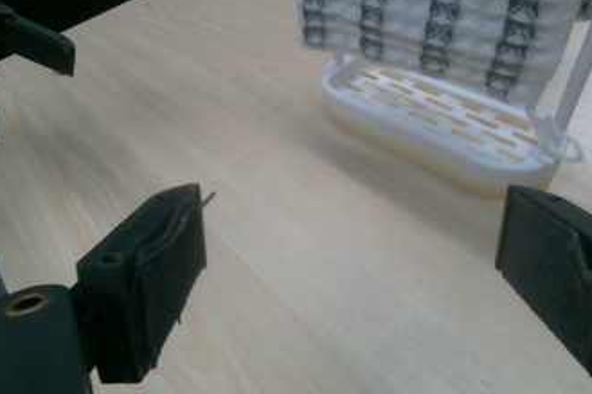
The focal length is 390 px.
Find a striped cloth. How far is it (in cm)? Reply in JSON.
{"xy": [465, 22], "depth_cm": 18.4}
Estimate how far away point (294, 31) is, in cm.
38.9
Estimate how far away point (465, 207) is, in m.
0.23
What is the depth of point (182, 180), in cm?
27.2
